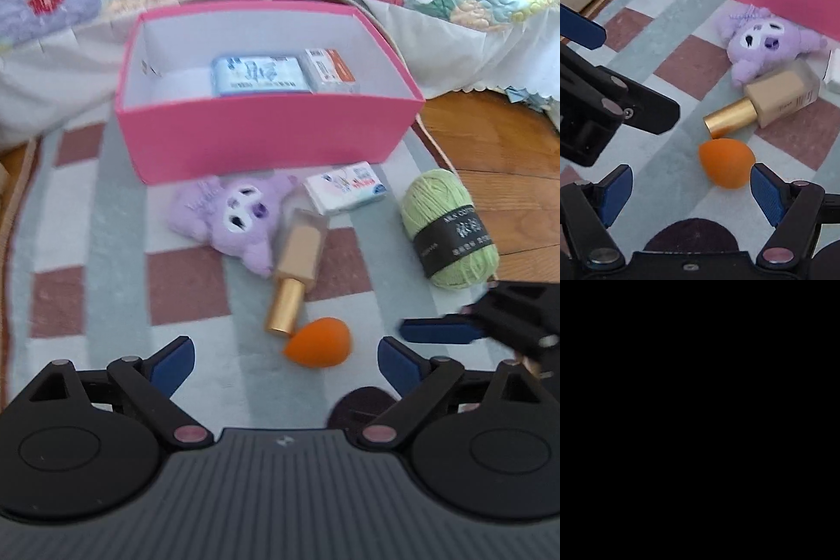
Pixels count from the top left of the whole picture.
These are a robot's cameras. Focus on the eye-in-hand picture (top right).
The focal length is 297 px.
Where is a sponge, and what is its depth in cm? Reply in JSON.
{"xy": [724, 157], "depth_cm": 22.9}
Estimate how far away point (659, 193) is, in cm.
24.6
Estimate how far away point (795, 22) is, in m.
0.307
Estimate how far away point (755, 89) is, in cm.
24.7
